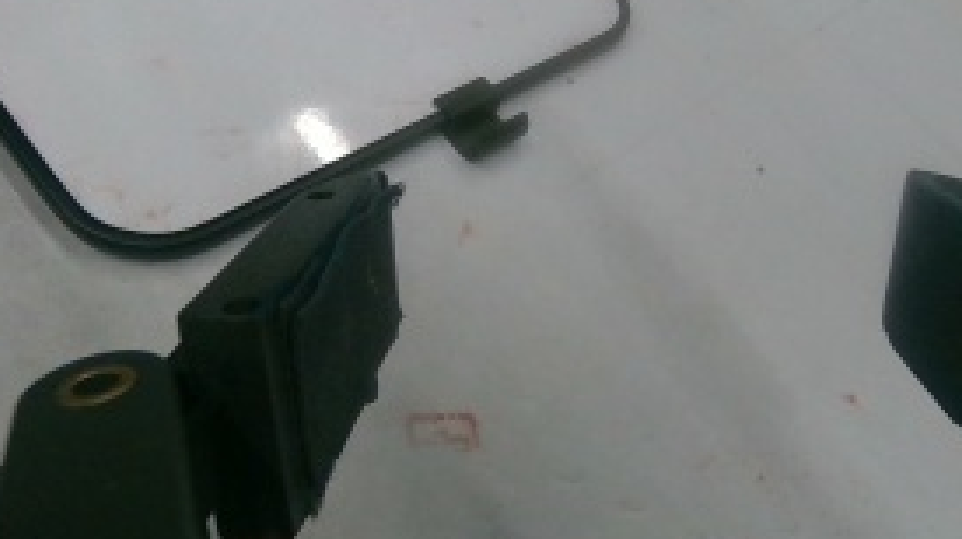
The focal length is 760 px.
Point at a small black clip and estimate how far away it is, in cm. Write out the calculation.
Pixel: (477, 134)
Edges: (464, 85), (496, 147)
Span in the image = √((496 − 464)² + (147 − 85)²) = 70 px
Physical span ≈ 1.8 cm
Depth = focal length × physical span / span in the image = 760 × 1.8 / 70 = 19.5 cm
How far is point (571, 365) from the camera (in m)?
0.17
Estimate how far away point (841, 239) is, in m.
0.22
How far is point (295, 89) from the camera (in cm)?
17.7
